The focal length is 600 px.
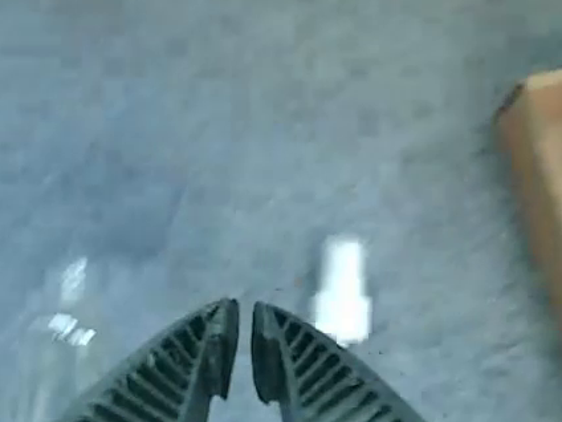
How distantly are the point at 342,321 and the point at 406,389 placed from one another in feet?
0.131

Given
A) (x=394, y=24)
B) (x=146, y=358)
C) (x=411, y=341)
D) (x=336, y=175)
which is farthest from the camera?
(x=394, y=24)

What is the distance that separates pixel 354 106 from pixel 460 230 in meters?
0.075

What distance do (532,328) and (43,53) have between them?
256 millimetres

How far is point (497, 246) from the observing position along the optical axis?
0.843 feet

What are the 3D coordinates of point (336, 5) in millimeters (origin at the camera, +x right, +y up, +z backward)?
(27, 102, -297)

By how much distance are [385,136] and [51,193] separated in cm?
15.3

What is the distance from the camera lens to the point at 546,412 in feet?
0.775

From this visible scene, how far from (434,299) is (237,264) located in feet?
0.277

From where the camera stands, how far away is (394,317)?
24.9 centimetres

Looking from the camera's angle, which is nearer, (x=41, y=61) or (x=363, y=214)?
(x=363, y=214)

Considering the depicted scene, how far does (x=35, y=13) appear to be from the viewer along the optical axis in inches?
11.79

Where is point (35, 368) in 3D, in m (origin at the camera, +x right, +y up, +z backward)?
(-0.100, -0.064, -0.246)

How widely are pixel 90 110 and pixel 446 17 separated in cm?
17.8

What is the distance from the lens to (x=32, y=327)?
251 millimetres

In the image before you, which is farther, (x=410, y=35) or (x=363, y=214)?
(x=410, y=35)

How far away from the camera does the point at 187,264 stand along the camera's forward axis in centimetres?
25.8

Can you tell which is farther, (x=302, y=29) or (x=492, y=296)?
(x=302, y=29)

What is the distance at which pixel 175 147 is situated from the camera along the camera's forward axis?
275mm

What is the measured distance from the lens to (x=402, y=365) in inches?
9.56

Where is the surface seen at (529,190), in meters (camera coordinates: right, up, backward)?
(0.103, 0.009, -0.247)

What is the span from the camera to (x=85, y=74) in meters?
0.288

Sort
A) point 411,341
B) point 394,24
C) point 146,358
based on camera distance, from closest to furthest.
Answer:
1. point 146,358
2. point 411,341
3. point 394,24
